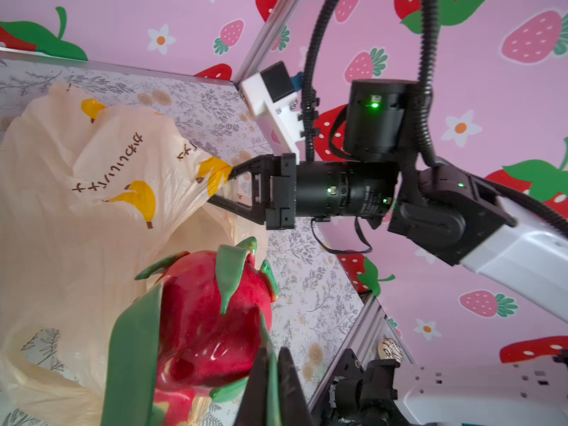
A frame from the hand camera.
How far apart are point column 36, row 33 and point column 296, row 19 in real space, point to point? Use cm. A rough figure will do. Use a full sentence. The vector from point column 36, row 33 to point column 296, row 19 has a length of 54 cm.
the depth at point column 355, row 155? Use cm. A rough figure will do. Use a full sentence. Point column 355, row 155 has a depth from the camera of 23 cm.
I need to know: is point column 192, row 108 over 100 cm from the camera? no
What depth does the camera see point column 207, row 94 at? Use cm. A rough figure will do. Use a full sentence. Looking through the camera, point column 207, row 94 is about 62 cm away.
